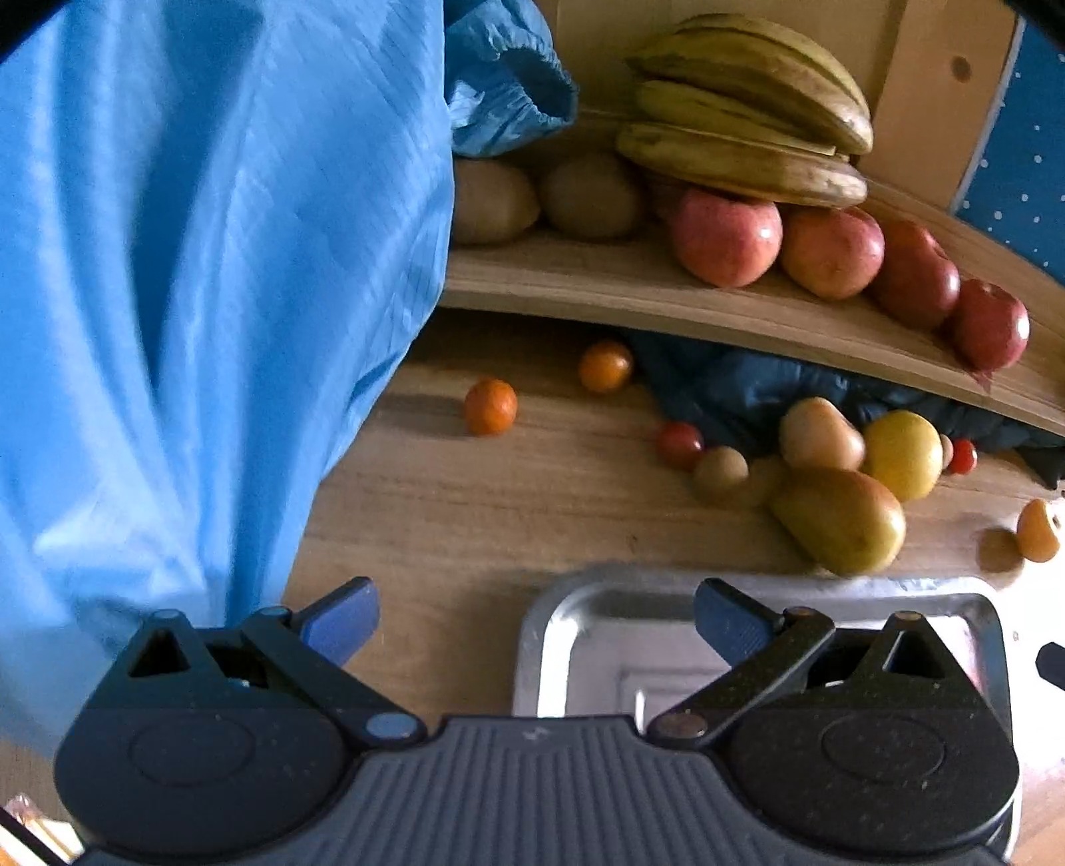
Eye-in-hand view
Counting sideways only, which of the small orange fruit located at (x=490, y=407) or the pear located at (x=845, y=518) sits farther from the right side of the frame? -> the small orange fruit
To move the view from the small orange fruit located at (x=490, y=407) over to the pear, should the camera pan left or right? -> right
